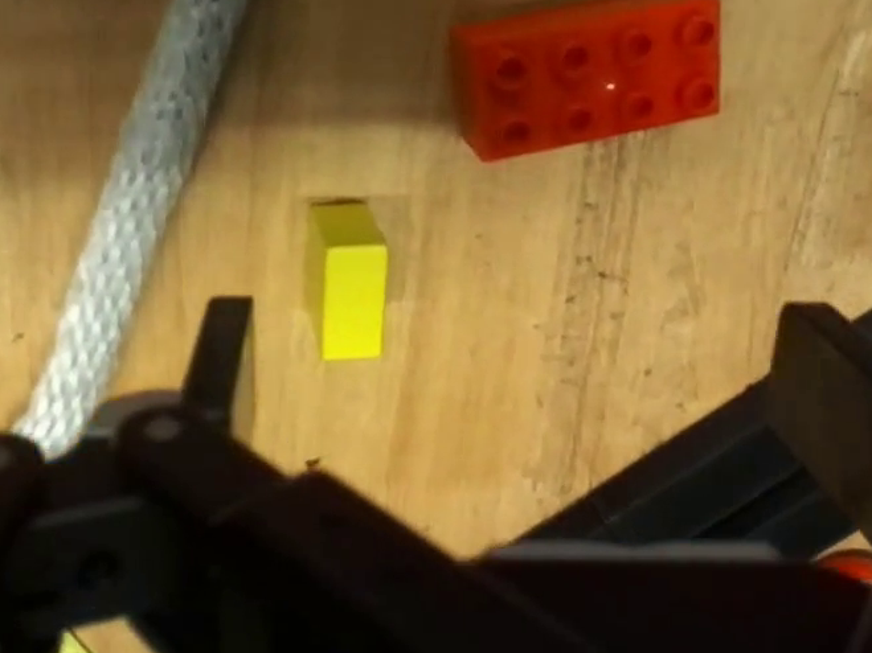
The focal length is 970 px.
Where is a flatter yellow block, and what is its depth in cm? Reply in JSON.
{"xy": [346, 243], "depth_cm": 24.0}
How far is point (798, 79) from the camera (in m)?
0.271
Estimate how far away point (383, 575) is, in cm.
8.4
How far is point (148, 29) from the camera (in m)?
0.237
